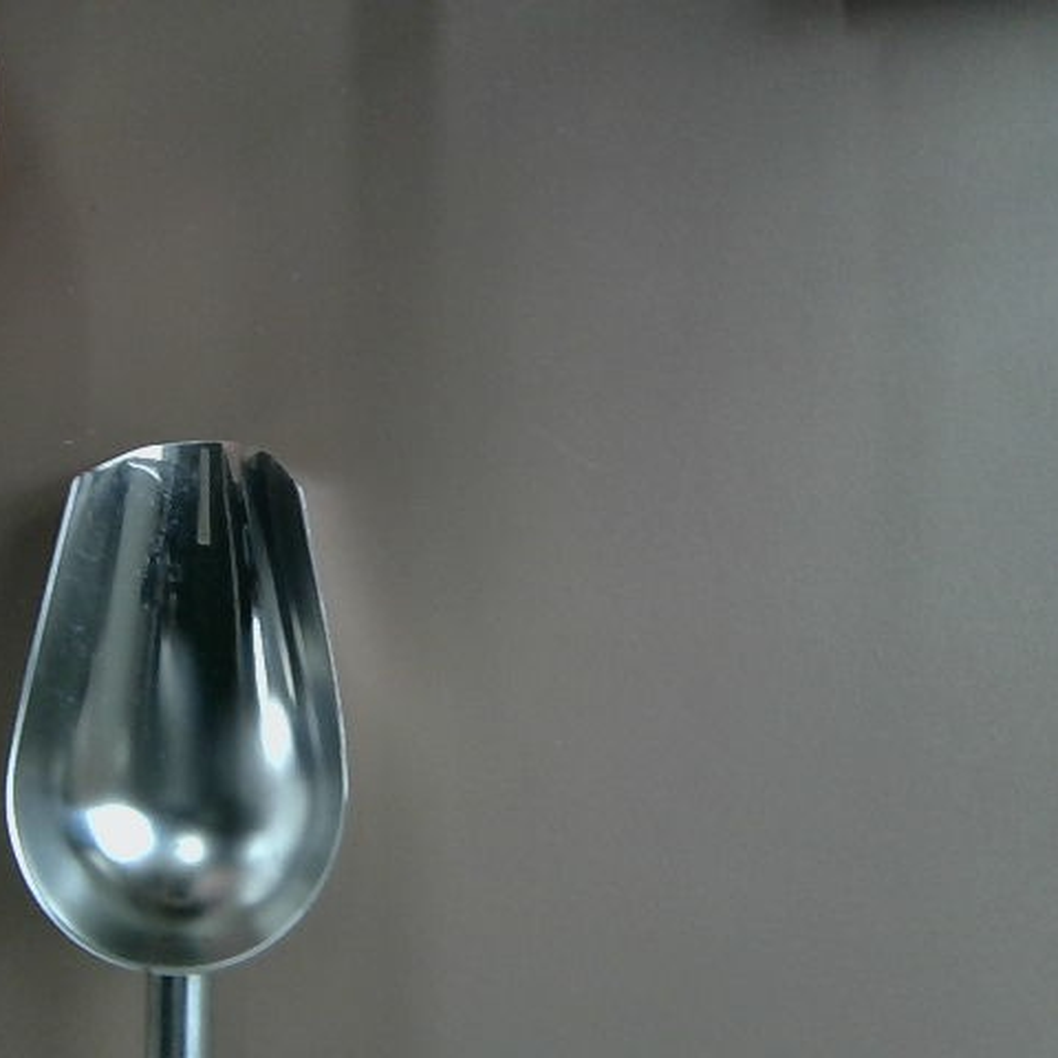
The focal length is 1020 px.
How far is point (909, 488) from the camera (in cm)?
29.8
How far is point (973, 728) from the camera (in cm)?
30.1
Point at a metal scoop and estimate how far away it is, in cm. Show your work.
Pixel: (179, 770)
Opposite edges: (12, 750), (342, 750)
Apparent size = 342 - 12 = 330 px
True size: about 9.5 cm
Depth = focal length * true size / apparent size = 1020 * 9.5 / 330 = 29.4 cm
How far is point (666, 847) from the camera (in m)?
0.313
